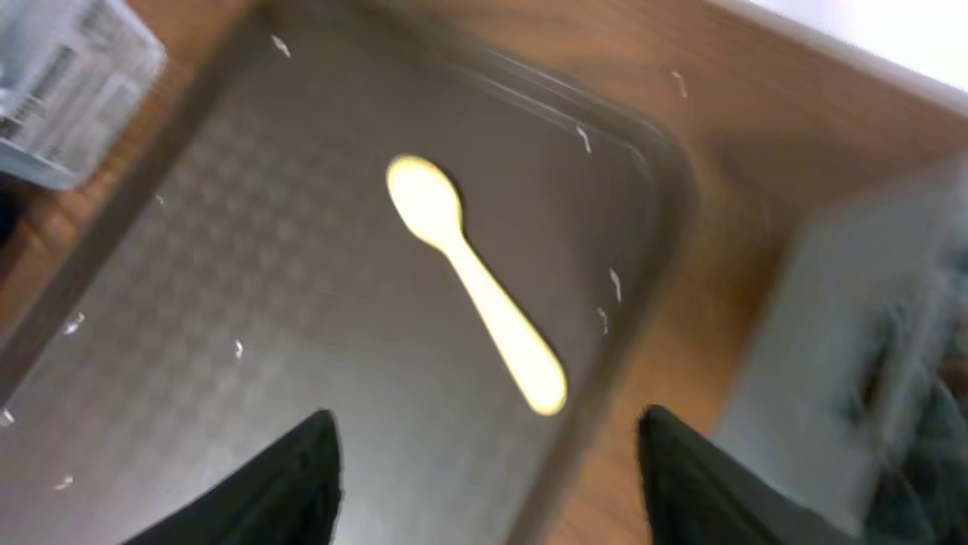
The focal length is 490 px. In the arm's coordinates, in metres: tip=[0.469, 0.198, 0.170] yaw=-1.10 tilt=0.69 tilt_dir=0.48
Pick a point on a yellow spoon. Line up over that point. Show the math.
Yellow spoon: at (425, 197)
Going straight down, the gripper lands at: (482, 419)
Error right in the image ≈ -0.034 m
Error up in the image ≈ 0.126 m
Image right, in the arm's axes = (cos(yaw), sin(yaw)) = (cos(-1.10), sin(-1.10)) = (0.454, -0.891)
Image up, in the arm's axes = (-sin(yaw), cos(yaw)) = (0.891, 0.454)
Move = error right × image right + error up × image up = -0.034 × (0.454, -0.891) + 0.126 × (0.891, 0.454) = (0.097, 0.087) m
Goal = tip + move = (0.469, 0.198) + (0.097, 0.087) = (0.566, 0.285) m
Length of the move = √(0.097² + 0.087²) = 0.130 m
Lined up to begin with (within 0.02 m)? 0.130 ≥ 0.02, so no
